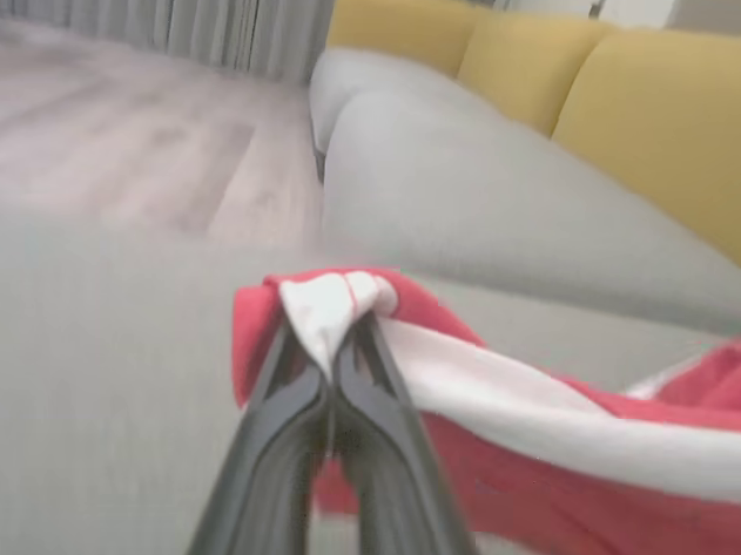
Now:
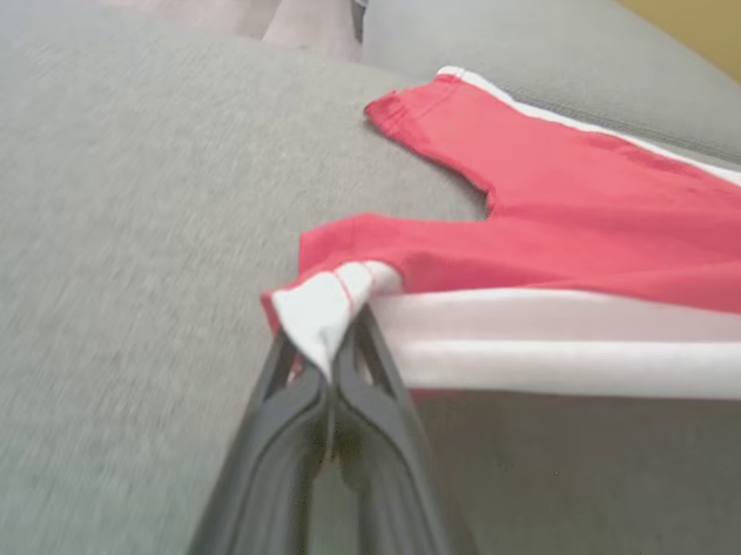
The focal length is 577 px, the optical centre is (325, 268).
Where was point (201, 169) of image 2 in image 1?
[137, 445]
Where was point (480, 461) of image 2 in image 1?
out of view
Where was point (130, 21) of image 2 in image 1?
[81, 243]
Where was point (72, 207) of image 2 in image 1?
out of view
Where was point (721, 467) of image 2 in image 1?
out of view
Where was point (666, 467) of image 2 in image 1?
out of view
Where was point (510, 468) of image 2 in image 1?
out of view
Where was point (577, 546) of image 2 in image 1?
out of view
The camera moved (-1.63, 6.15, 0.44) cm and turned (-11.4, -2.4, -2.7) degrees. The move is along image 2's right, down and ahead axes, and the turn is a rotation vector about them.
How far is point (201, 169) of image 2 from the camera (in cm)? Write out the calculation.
In image 1: (137, 445)
Lens distortion: small
With the camera's turn undone = (137, 445) rotated by (11.4, 2.4, 2.7) degrees = (165, 316)
Shift in y = 316 - 169 = 147 px
Pixels from centre = 316 - 268 = 48 px
Depth = (focal length * move down - pixels from centre * move ahead) / shift = (577 * 6.15 - 48 * 0.44) / 147 = (3548.55 - 21.12) / 147 = 3527.43 / 147 = 24.0 cm
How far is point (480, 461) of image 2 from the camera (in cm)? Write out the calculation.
In image 1: out of view, so can't triangulate
Estimated depth: about 16.2 cm
